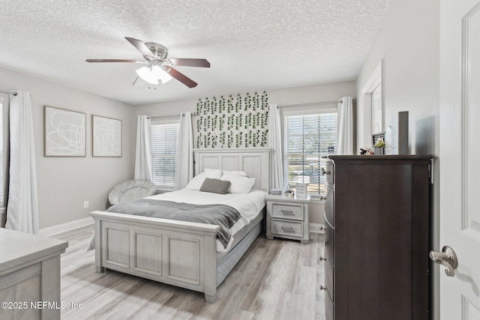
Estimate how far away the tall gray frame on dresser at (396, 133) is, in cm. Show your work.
Edges: (398, 111), (398, 154)
Actual size ≈ 25.6 cm
Size in the image = 154 - 111 = 43 px
Focal length ≈ 220 px
Distance from the camera = focal length * actual size / size in the image = 220 * 25.6 / 43 = 131.0 cm
